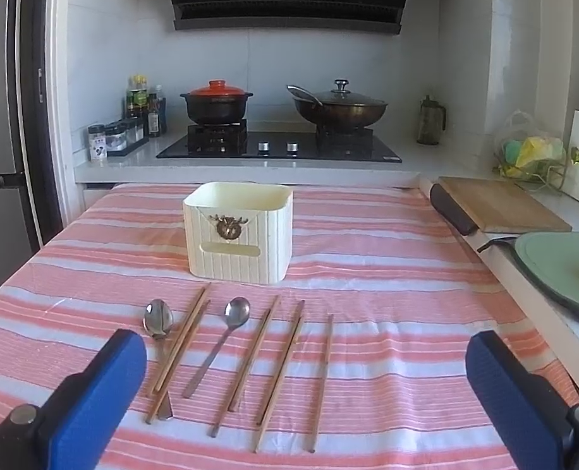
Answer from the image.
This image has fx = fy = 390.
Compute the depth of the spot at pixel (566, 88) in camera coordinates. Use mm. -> Maybe 846 mm.
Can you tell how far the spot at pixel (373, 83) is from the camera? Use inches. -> 58.1 in, roughly.
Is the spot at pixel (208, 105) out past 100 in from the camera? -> No
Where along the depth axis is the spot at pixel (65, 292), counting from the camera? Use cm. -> About 55.7 cm.
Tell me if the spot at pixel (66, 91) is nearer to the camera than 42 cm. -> No
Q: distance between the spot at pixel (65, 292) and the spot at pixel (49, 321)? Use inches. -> Around 3.2 in, point to point.
